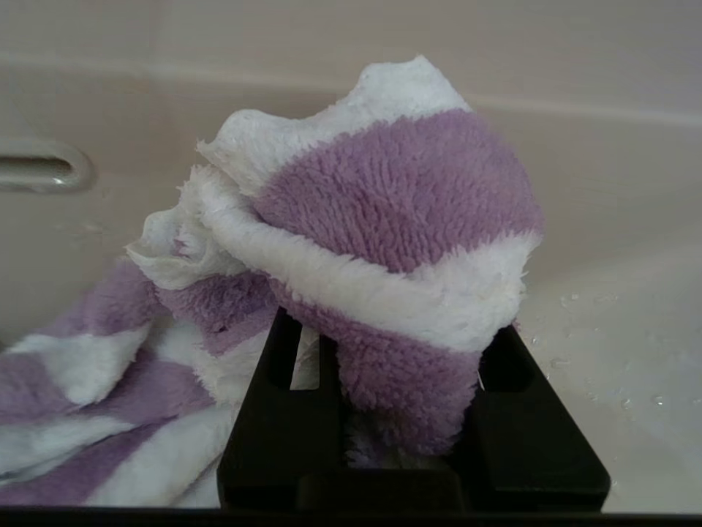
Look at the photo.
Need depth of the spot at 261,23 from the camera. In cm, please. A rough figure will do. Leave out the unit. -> 17
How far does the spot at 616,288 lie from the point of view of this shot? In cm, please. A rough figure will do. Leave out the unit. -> 22
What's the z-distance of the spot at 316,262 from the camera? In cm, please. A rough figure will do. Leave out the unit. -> 9
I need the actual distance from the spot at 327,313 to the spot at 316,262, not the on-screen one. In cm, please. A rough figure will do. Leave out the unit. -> 1
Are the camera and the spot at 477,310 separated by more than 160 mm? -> no
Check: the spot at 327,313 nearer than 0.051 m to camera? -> no
